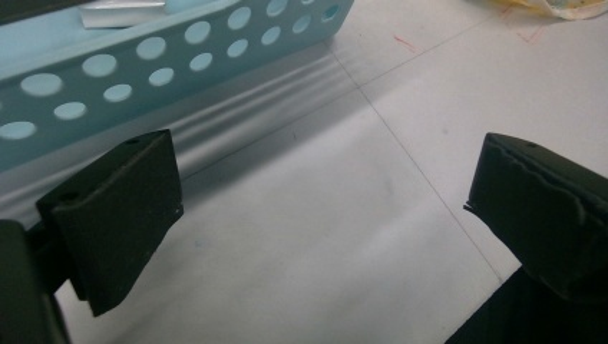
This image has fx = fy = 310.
What's the distance to the spot at pixel x=429, y=255 from the camera position? No need to be exact.
Answer:
13 cm
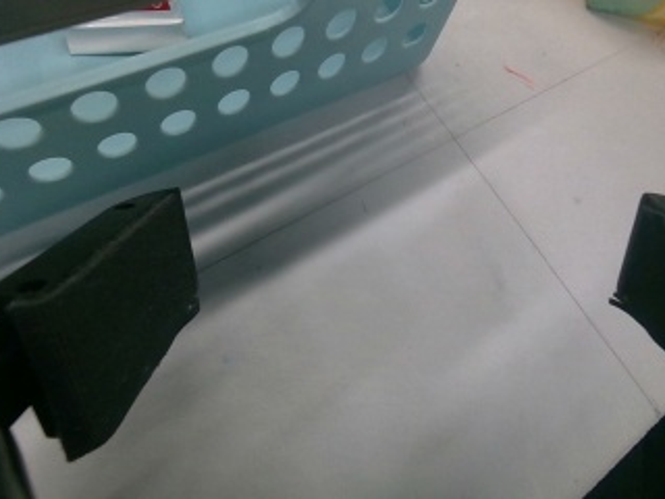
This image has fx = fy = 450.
What's the distance to the spot at pixel x=495, y=71 from the camera position? No need to be exact.
Answer:
16 cm
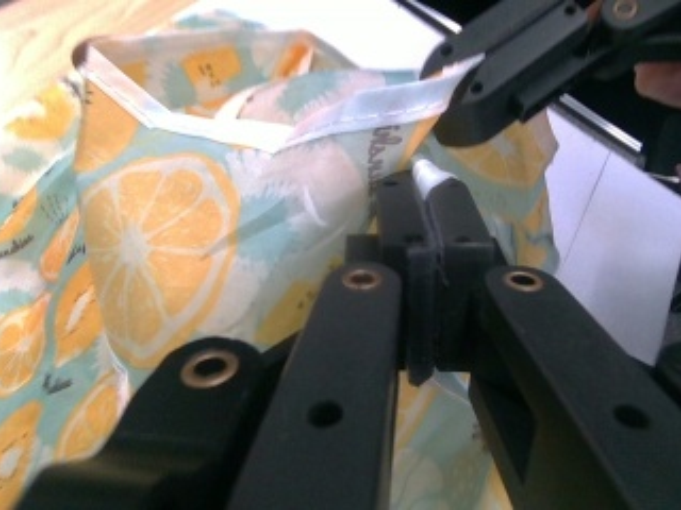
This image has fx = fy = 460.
What's the distance to the spot at pixel x=130, y=22 from the camera position? No need to be exact.
Answer:
42 cm
